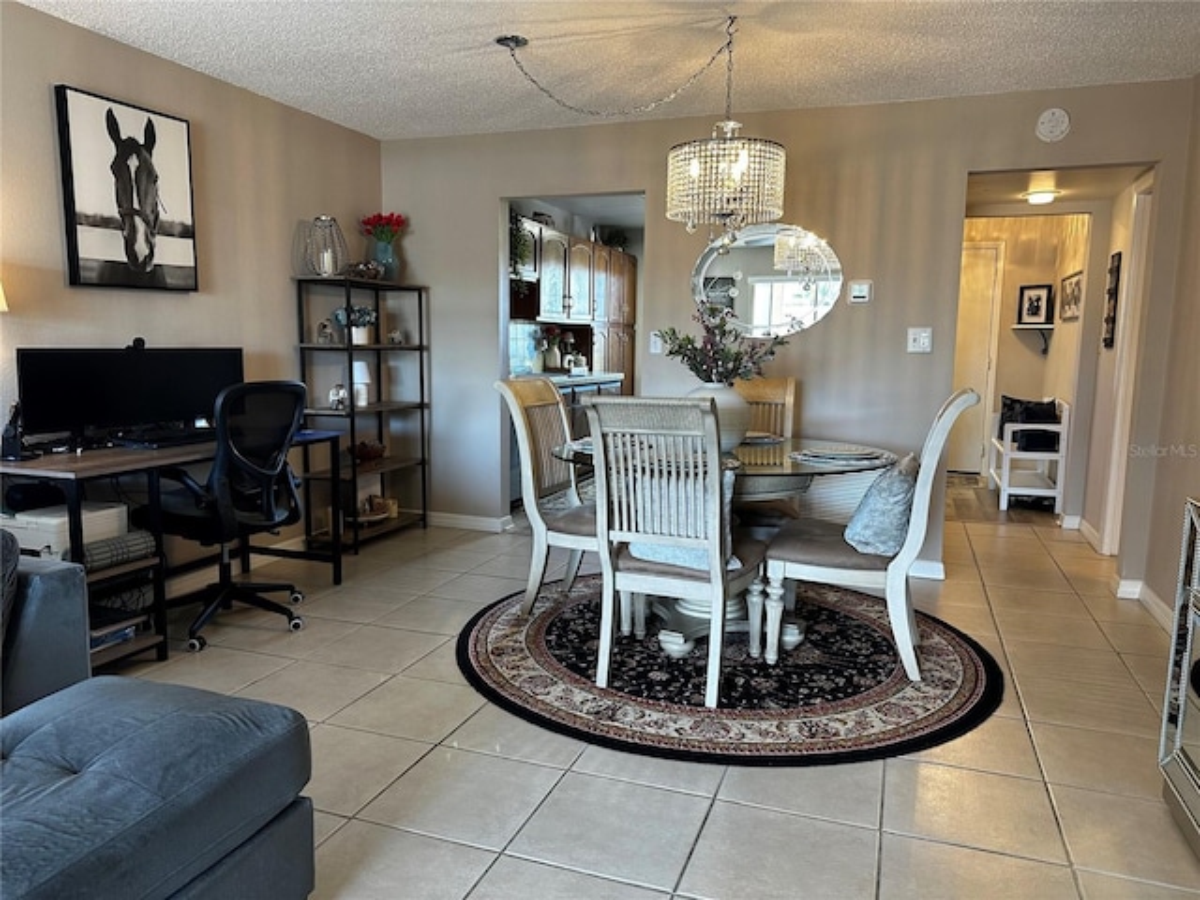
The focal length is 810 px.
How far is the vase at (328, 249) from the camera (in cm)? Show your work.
Opposite edges: (325, 214), (325, 277)
True size ≈ 33.1 cm
Apparent size = 277 − 214 = 63 px
Distance from the camera = focal length × true size / apparent size = 810 × 33.1 / 63 = 425.6 cm
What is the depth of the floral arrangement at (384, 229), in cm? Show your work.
Opposite edges: (360, 225), (408, 225)
True size ≈ 27.9 cm
Apparent size = 408 − 360 = 48 px
Distance from the camera = focal length × true size / apparent size = 810 × 27.9 / 48 = 470.8 cm
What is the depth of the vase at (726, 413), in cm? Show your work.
Opposite edges: (702, 383), (738, 446)
True size ≈ 26.7 cm
Apparent size = √((738 − 702)² + (446 − 383)²) = 73 px
Distance from the camera = focal length × true size / apparent size = 810 × 26.7 / 73 = 296.3 cm
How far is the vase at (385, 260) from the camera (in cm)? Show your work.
Opposite edges: (381, 240), (390, 280)
True size ≈ 24.3 cm
Apparent size = √((390 − 381)² + (280 − 240)²) = 41 px
Distance from the camera = focal length × true size / apparent size = 810 × 24.3 / 41 = 480.1 cm
